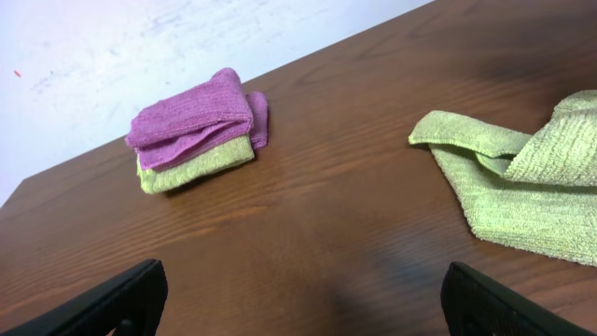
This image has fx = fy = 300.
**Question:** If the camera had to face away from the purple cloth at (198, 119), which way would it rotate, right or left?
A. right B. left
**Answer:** A.

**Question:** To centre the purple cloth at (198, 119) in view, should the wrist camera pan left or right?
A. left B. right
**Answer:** A.

